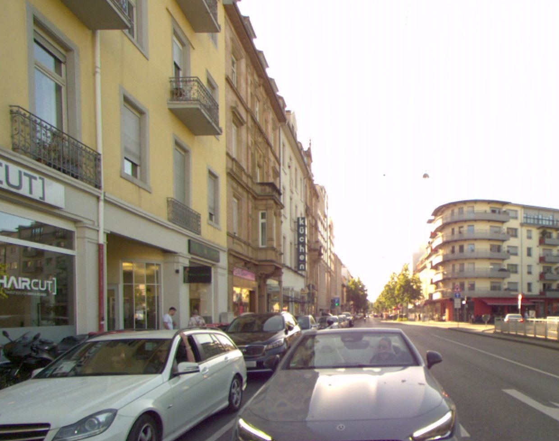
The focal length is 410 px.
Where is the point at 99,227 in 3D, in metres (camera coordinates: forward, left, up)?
(11.54, 4.22, -0.32)

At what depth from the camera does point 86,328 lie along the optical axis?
1068cm

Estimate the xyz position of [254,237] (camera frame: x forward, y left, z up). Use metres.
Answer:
(25.00, 1.26, -1.06)

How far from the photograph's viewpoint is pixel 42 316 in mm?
11924

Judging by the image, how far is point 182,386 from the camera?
4857 mm

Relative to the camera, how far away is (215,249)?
18913 millimetres

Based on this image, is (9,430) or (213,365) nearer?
(9,430)

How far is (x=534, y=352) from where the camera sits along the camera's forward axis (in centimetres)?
1410

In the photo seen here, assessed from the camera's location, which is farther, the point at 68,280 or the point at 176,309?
the point at 176,309

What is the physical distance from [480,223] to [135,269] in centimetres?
5304

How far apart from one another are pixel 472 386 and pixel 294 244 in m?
29.2

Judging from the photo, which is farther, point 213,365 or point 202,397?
point 213,365

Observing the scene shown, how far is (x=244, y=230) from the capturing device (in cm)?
2303

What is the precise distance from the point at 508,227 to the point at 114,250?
5897 centimetres

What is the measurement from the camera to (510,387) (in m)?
7.43

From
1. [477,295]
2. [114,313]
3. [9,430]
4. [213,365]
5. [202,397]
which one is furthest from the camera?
[477,295]

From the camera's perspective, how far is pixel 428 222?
239 ft

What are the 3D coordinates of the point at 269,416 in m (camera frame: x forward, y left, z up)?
(3.17, 0.09, -1.57)

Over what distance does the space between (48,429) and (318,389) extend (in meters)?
2.29

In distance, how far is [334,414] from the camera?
297 cm

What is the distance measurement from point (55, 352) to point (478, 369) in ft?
32.8

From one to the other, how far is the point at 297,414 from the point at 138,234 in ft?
36.1

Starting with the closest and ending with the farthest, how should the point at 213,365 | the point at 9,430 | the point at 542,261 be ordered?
1. the point at 9,430
2. the point at 213,365
3. the point at 542,261
